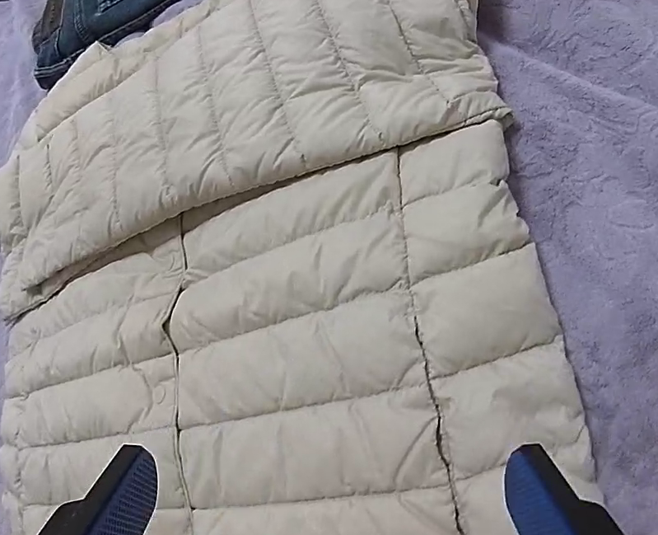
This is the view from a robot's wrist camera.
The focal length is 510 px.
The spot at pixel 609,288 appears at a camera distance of 20.0 centimeters.
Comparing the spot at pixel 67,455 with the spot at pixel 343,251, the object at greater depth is the spot at pixel 67,455.
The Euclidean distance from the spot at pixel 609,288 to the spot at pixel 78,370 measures 30.8 centimeters.
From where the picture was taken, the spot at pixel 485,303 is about 19.7 centimeters away.
